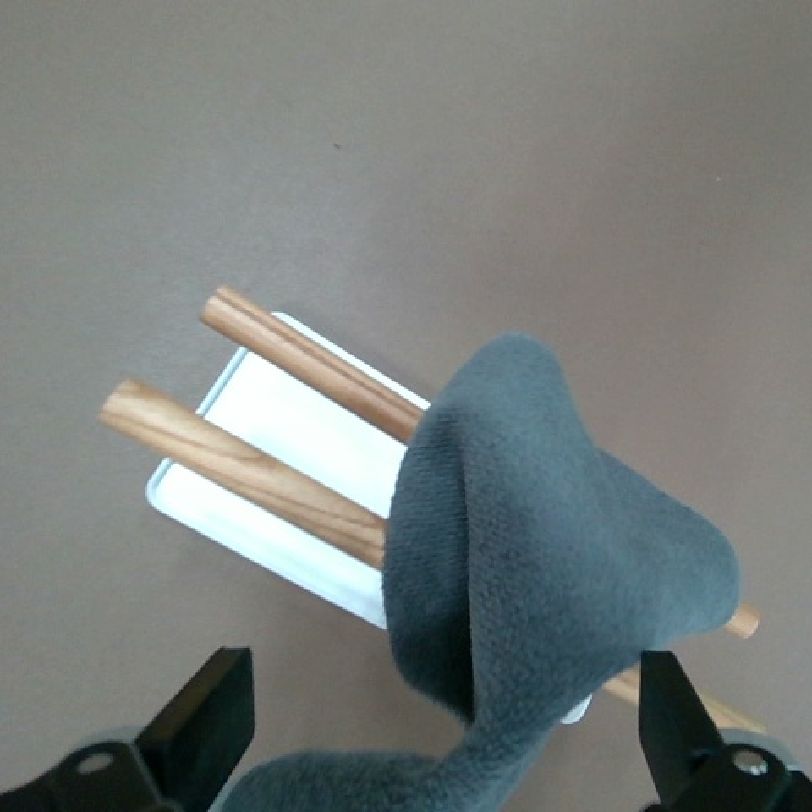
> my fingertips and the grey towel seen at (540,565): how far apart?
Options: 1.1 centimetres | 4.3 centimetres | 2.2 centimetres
4.3 centimetres
